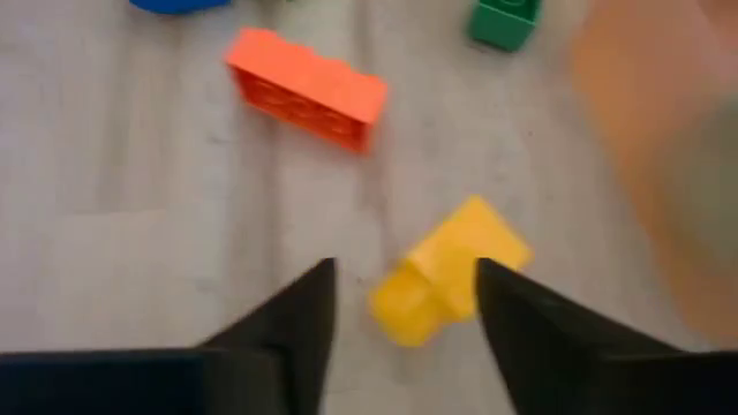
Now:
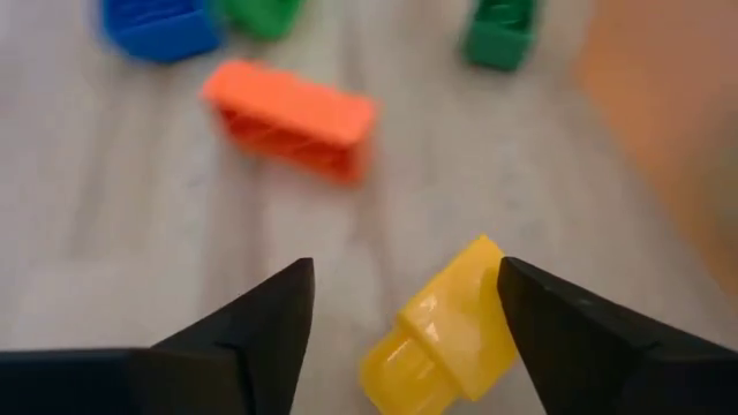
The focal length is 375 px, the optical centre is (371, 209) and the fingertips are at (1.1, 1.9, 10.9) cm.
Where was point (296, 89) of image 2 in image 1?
[313, 63]
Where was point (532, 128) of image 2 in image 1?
[524, 111]
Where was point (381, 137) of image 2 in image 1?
[389, 111]
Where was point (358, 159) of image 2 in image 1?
[369, 135]
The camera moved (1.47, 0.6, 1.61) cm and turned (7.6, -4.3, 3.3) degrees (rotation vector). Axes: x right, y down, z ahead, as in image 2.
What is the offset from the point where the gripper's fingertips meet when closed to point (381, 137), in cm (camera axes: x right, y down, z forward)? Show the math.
Match in image 1: (389, 111)
Lens distortion: small
Corrected for the turn = (389, 111) rotated by (-7.6, 4.3, -3.3) degrees = (412, 161)
Parallax in x = 412 - 381 = 31 px
Pixels from centre = 412 - 371 = 41 px
Depth = (focal length × move right - pixels from centre × move ahead) / parallax = (375 × 1.47 - 41 × 1.61) / 31 = (551.25 - 66.01) / 31 = 485.24 / 31 = 15.7 cm
Right of the camera = (x - centre x) × depth / focal length = (381 - 371) × 15.7 / 375 = 0.4 cm
Down from the camera = (y - centre y) × depth / focal length = (137 - 209) × 15.7 / 375 = -3.0 cm
From the fingertips = (right, down, depth) - fingertips = (0.4, -3.0, 15.7) - (1.1, 1.9, 10.9) = (-0.7, -4.9, 4.8) cm
If I closed now, would that point be between the fingertips? no
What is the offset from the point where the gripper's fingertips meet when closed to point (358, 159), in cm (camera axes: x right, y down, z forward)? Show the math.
Match in image 1: (369, 135)
Lens distortion: small
Corrected for the turn = (369, 135) rotated by (-7.6, 4.3, -3.3) degrees = (394, 185)
Parallax in x = 394 - 358 = 36 px
Pixels from centre = 394 - 371 = 23 px
Depth = (focal length × move right - pixels from centre × move ahead) / parallax = (375 × 1.47 - 23 × 1.61) / 36 = (551.25 - 37.03) / 36 = 514.22 / 36 = 14.3 cm
Right of the camera = (x - centre x) × depth / focal length = (358 - 371) × 14.3 / 375 = -0.5 cm
Down from the camera = (y - centre y) × depth / focal length = (159 - 209) × 14.3 / 375 = -1.9 cm
From the fingertips = (right, down, depth) - fingertips = (-0.5, -1.9, 14.3) - (1.1, 1.9, 10.9) = (-1.6, -3.8, 3.4) cm
If I closed now, would that point be between the fingertips? no
